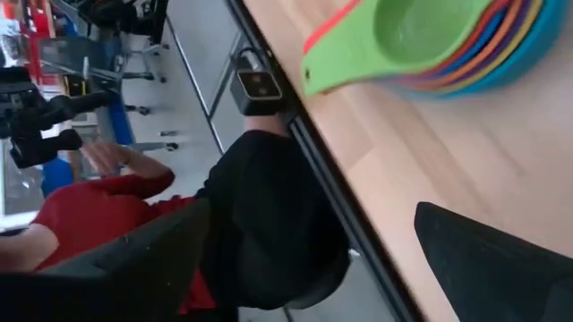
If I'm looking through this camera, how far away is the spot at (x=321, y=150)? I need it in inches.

I'd say 11.7 in.

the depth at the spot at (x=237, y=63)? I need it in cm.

Somewhere near 33.9 cm.

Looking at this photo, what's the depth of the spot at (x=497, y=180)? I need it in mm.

163 mm from the camera.

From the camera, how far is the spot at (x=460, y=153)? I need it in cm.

I'd estimate 17.5 cm.

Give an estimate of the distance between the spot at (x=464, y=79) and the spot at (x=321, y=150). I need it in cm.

Roughly 16.9 cm in a straight line.

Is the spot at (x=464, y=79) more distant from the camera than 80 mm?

Yes.

